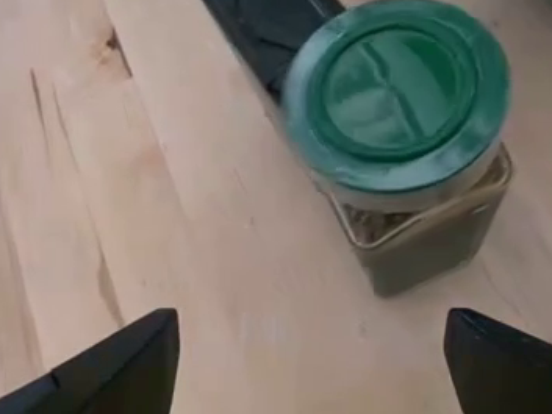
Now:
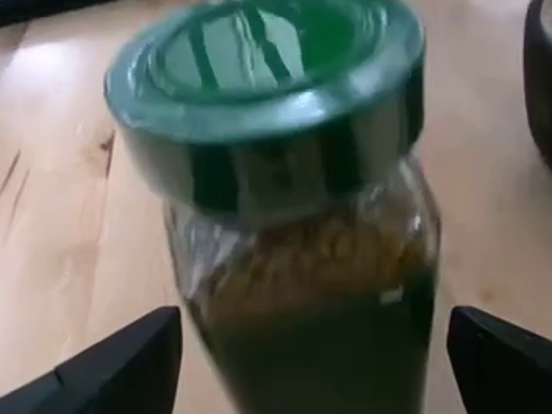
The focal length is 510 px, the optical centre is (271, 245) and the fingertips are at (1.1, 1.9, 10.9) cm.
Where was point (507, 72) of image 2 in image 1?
out of view
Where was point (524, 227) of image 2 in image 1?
[516, 42]
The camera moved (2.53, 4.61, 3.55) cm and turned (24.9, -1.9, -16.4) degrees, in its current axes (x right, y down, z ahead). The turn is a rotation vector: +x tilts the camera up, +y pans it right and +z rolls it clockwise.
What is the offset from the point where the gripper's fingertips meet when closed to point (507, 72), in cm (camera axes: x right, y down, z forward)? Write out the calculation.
Match in image 1: out of view, so can't triangulate
Depth ≈ 23.9 cm
Right of the camera ≈ 11.2 cm
Down from the camera ≈ -8.2 cm
From the fingertips = (right, down, depth) − fingertips = (11.2, -8.2, 23.9) − (1.1, 1.9, 10.9) = (10.1, -10.1, 13.0) cm
Would closing now pinch that exact spot? no
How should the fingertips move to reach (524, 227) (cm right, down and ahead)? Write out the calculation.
Match in image 1: (516, 42)
Lens distortion: small
Corrected for the turn = (516, 42) rotated by (-24.9, 1.9, 16.4) degrees = (541, 346)
Disparity in y = 346 − 227 = 119 px
Pixels from centre = 346 − 245 = 101 px
Depth = (focal length × move down − pixels from centre × move ahead) / disparity = (510 × 4.61 − 101 × 3.55) / 119 = (2351.1 − 358.55) / 119 = 1992.55 / 119 = 16.7 cm
Right of the camera = (x − centre x) × depth / focal length = (524 − 271) × 16.7 / 510 = 8.3 cm
Down from the camera = (y − centre y) × depth / focal length = (227 − 245) × 16.7 / 510 = -0.6 cm
From the fingertips = (right, down, depth) − fingertips = (8.3, -0.6, 16.7) − (1.1, 1.9, 10.9) = (7.2, -2.5, 5.8) cm
Would closing now pinch that exact spot? no
